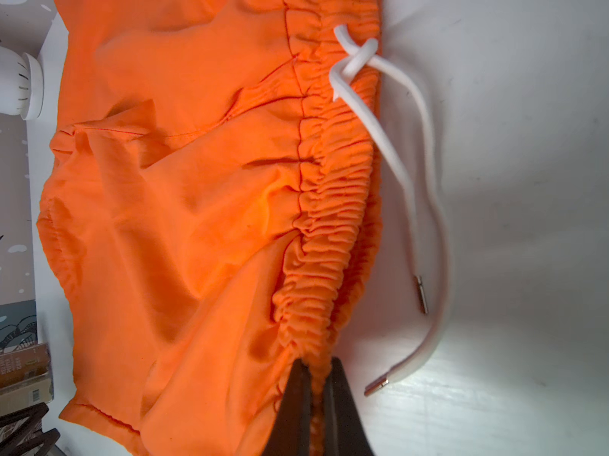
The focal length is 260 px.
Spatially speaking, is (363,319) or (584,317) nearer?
(584,317)

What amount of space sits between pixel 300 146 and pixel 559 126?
10.8 centimetres

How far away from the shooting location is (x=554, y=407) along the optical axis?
9.3cm

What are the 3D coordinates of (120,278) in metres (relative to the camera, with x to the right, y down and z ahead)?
(-0.183, 0.047, 0.264)

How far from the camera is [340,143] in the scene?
0.385ft

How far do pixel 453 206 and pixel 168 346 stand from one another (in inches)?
8.38

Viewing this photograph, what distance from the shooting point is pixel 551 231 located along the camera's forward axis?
93 mm

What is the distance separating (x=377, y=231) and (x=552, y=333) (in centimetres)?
7.4

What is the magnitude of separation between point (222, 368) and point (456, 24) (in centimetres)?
20.6

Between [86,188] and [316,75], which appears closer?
[316,75]

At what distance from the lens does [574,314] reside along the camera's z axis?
0.09 metres

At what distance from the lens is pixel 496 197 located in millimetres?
102

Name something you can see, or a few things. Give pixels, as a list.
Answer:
- white drawstring (389, 155)

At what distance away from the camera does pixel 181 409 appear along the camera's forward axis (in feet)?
0.60

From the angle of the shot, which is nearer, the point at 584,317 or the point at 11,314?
the point at 584,317

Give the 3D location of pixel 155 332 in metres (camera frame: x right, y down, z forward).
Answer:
(-0.116, 0.076, 0.206)

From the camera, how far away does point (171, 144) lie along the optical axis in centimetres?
21.2

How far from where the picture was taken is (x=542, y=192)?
94mm
